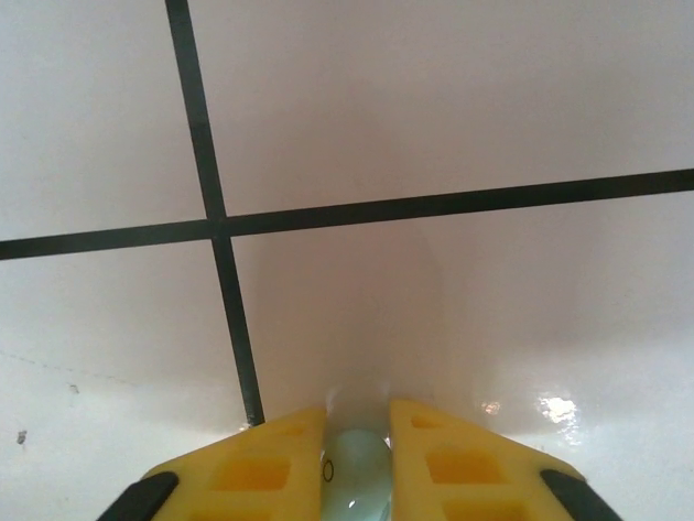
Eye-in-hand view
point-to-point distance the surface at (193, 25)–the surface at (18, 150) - 0.04 m
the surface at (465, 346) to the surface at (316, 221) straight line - 0.04 m
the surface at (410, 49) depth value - 0.07 m
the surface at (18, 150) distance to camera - 0.08 m
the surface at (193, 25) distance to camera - 0.08 m
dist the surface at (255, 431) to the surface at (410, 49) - 0.07 m
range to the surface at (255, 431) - 0.08 m
